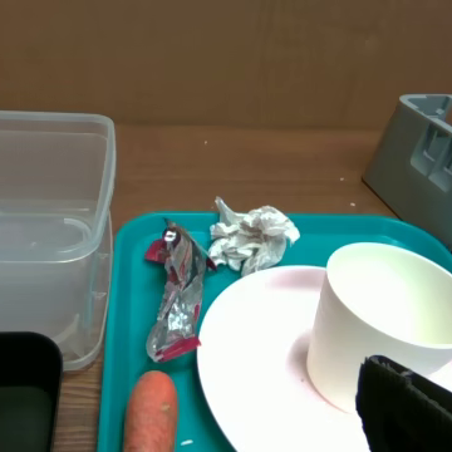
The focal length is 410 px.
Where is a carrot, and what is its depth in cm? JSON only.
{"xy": [152, 412], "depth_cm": 22.1}
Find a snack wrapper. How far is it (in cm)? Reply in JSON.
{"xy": [173, 250], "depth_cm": 29.8}
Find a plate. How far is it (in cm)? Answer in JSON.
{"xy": [274, 416], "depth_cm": 24.7}
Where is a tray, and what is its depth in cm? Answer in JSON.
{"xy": [330, 231], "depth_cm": 40.6}
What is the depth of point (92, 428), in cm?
24.0
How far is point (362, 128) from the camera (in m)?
0.635
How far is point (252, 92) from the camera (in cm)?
59.1
